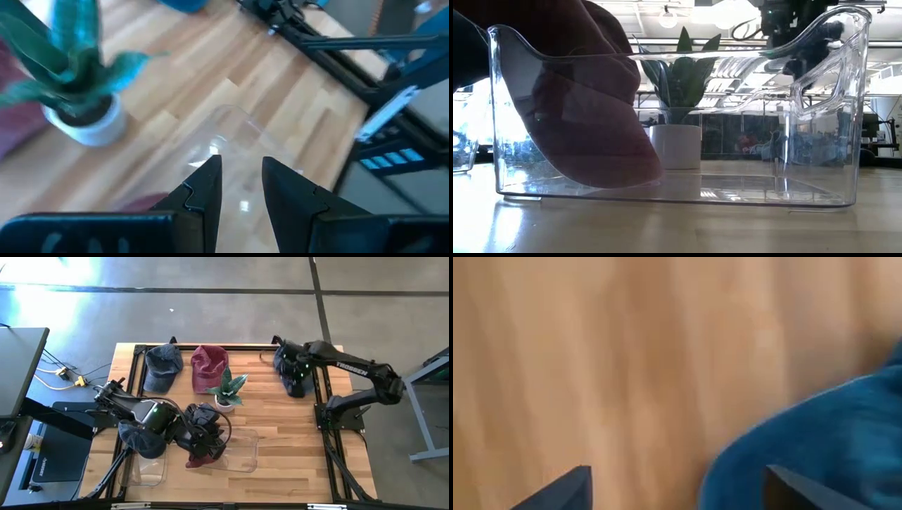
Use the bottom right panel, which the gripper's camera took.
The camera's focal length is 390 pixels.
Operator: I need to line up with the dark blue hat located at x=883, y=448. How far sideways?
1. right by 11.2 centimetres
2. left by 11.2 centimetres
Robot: 1.
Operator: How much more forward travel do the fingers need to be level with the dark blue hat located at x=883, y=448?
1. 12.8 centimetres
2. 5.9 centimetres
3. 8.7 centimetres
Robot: 3.
